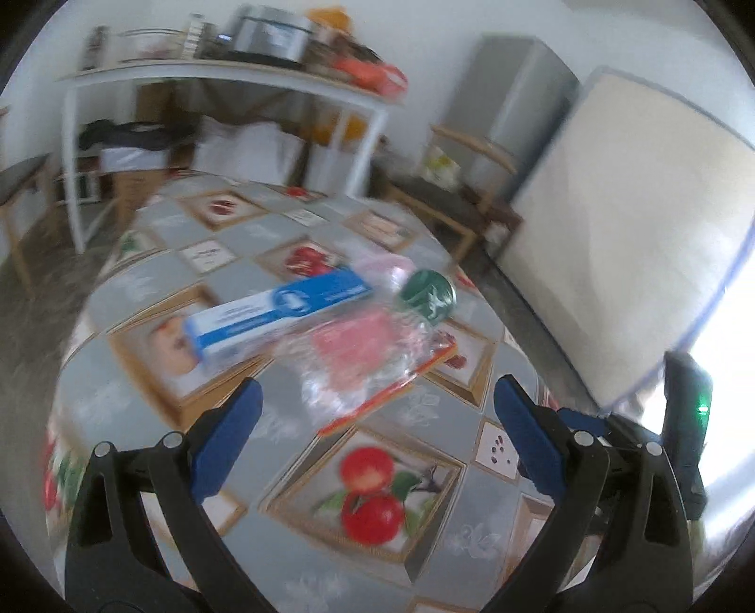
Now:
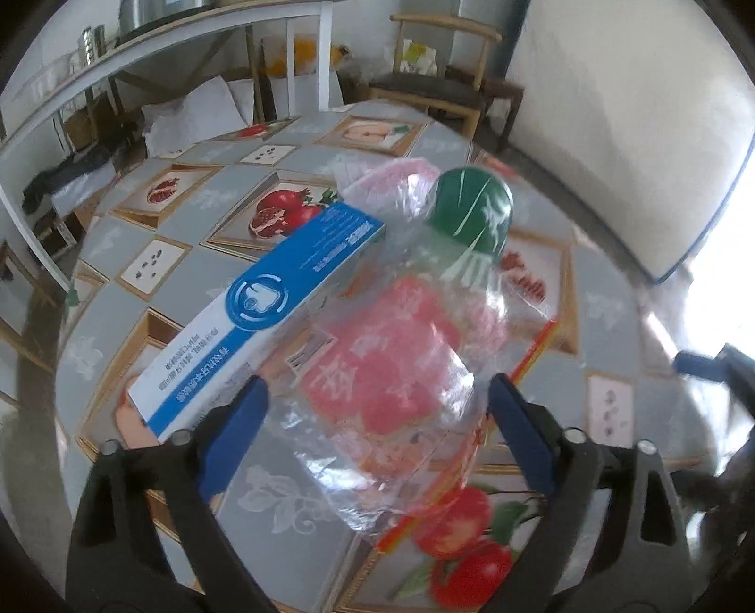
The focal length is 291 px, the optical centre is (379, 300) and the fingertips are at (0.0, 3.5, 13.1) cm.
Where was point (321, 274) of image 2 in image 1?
[329, 302]
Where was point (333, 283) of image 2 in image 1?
[333, 311]
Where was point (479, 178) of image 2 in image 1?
[436, 277]
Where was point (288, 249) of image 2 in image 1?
[311, 283]
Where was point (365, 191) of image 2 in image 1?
[365, 268]
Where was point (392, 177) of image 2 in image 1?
[384, 264]
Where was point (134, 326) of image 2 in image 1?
[185, 287]
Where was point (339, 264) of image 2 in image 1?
[340, 302]
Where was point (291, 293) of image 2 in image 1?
[311, 305]
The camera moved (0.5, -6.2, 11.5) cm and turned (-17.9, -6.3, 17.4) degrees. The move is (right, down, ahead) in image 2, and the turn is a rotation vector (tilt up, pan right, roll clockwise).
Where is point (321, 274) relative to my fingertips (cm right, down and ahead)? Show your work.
In image 1: (329, 302)
Lens distortion: small
With the camera's turn undone = (329, 302) rotated by (17.9, 6.3, -17.4) degrees = (349, 221)
Shift in y = 221 - 274 = -53 px
Pixels from centre = 221 - 300 = -79 px
Depth = (focal length * move down - pixels from centre * move ahead) / shift = (291 * (-6.2) - (-79) * 11.5) / (-53) = (-1804.2 - (-908.5)) / (-53) = -895.7 / (-53) = 16.9 cm
Right of the camera = (x - centre x) * depth / focal length = (321 - 379) * 16.9 / 291 = -3.4 cm
Down from the camera = (y - centre y) * depth / focal length = (274 - 300) * 16.9 / 291 = -1.5 cm
Offset = (right, down, depth) - fingertips = (-3.4, -1.5, 16.9) - (0.0, 3.5, 13.1) = (-3.4, -5.0, 3.8) cm
Would closing now pinch that exact spot? no
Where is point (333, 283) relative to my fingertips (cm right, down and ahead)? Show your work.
In image 1: (333, 311)
Lens distortion: small
With the camera's turn undone = (333, 311) rotated by (17.9, 6.3, -17.4) degrees = (356, 229)
Shift in y = 229 - 283 = -54 px
Pixels from centre = 229 - 300 = -71 px
Depth = (focal length * move down - pixels from centre * move ahead) / shift = (291 * (-6.2) - (-71) * 11.5) / (-54) = (-1804.2 - (-816.5)) / (-54) = -987.7 / (-54) = 18.3 cm
Right of the camera = (x - centre x) * depth / focal length = (333 - 379) * 18.3 / 291 = -2.9 cm
Down from the camera = (y - centre y) * depth / focal length = (283 - 300) * 18.3 / 291 = -1.1 cm
Offset = (right, down, depth) - fingertips = (-2.9, -1.1, 18.3) - (0.0, 3.5, 13.1) = (-2.9, -4.6, 5.2) cm
Would closing now pinch that exact spot? no
